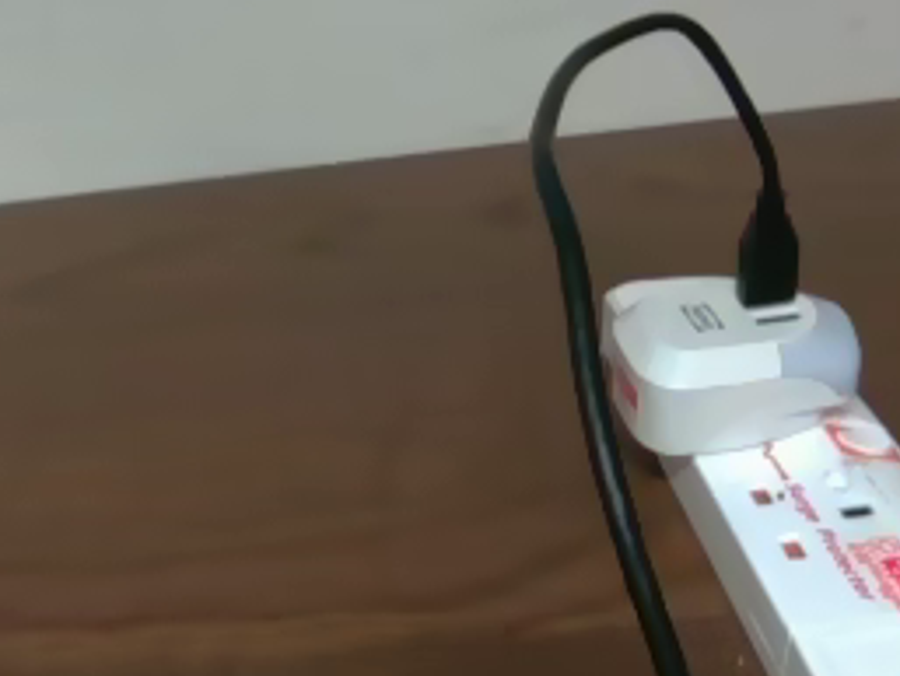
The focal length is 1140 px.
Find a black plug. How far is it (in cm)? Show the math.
Location: (768, 239)
Edge pixels: (768, 190), (768, 302)
Apparent span = 302 - 190 = 112 px
True span ≈ 3.4 cm
Depth = focal length × true span / apparent span = 1140 × 3.4 / 112 = 34.6 cm
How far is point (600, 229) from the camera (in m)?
0.52
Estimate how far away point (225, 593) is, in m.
0.35
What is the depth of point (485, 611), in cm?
33.0
